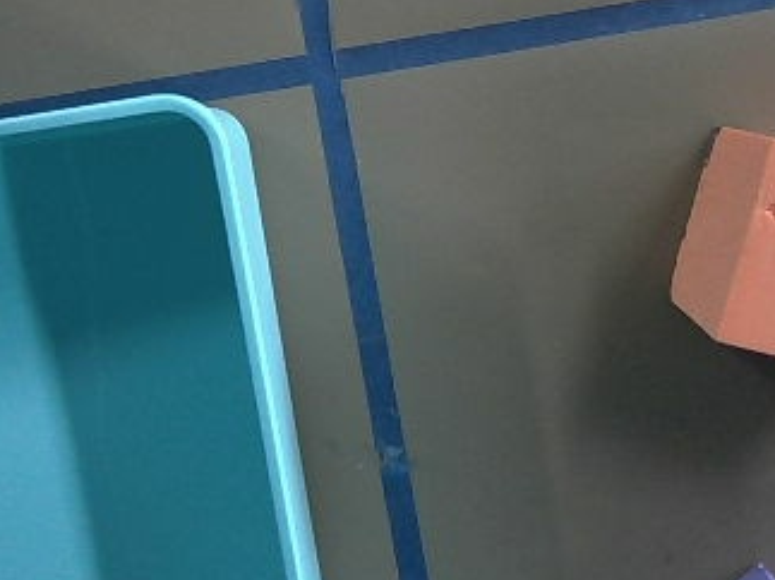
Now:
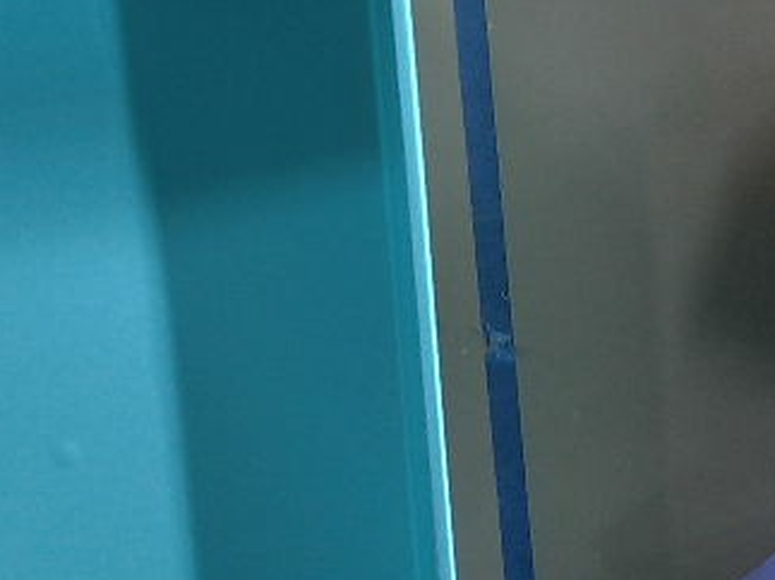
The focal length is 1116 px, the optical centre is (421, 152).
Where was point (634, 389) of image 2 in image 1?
[524, 491]
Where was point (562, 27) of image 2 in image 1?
[427, 157]
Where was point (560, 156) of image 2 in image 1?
[435, 278]
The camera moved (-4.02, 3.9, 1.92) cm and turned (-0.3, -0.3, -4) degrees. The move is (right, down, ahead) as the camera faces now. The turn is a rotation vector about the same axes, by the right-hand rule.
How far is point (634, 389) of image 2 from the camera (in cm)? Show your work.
In image 1: (524, 491)
Lens distortion: small
With the camera's turn undone = (524, 491) rotated by (0.3, 0.3, 4) degrees = (506, 491)
Disparity in x = 506 − 634 = -128 px
Pixels from centre = 506 − 421 = 85 px
Depth = (focal length × move right − pixels from centre × move ahead) / disparity = (1116 × (-4.02) − 85 × 1.92) / (-128) = (-4486.32 − 163.2) / (-128) = -4649.52 / (-128) = 36.3 cm
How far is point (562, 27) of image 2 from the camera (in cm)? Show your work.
In image 1: (427, 157)
Lens distortion: small
With the camera's turn undone = (427, 157) rotated by (0.3, 0.3, 4) degrees = (433, 152)
Disparity in x = 433 − 562 = -129 px
Pixels from centre = 433 − 421 = 12 px
Depth = (focal length × move right − pixels from centre × move ahead) / disparity = (1116 × (-4.02) − 12 × 1.92) / (-129) = (-4486.32 − 23.04) / (-129) = -4509.36 / (-129) = 35.0 cm
